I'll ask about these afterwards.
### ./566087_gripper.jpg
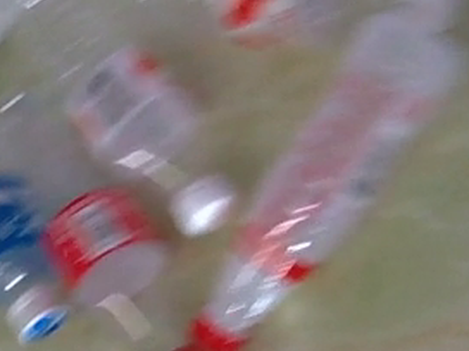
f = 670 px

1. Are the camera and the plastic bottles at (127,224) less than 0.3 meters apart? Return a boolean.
false
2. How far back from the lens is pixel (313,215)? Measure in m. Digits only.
0.346
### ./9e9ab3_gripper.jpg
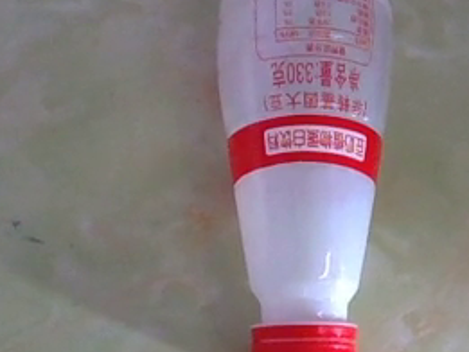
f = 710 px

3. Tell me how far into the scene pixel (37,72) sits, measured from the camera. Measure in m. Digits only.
0.249
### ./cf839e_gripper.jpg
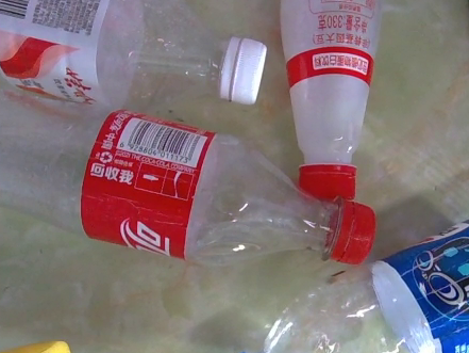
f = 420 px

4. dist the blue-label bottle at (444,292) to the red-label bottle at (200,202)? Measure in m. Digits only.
0.110
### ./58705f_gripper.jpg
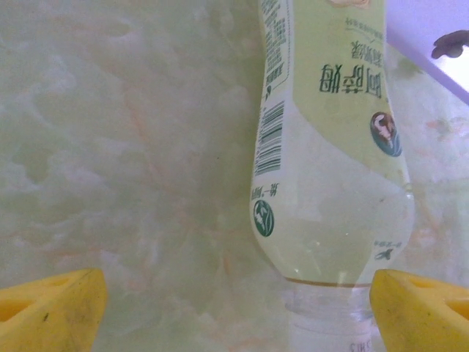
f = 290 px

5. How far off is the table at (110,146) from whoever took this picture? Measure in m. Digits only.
0.116
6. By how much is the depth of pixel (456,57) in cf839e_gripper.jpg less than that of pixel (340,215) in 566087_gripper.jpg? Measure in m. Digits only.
0.092
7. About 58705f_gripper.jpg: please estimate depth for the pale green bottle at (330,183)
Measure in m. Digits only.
0.094
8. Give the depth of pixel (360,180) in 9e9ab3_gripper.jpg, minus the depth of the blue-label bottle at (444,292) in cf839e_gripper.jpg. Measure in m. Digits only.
0.033
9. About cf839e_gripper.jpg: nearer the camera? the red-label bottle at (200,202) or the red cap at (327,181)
red-label bottle
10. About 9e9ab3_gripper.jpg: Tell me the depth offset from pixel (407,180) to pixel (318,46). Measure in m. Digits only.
-0.042
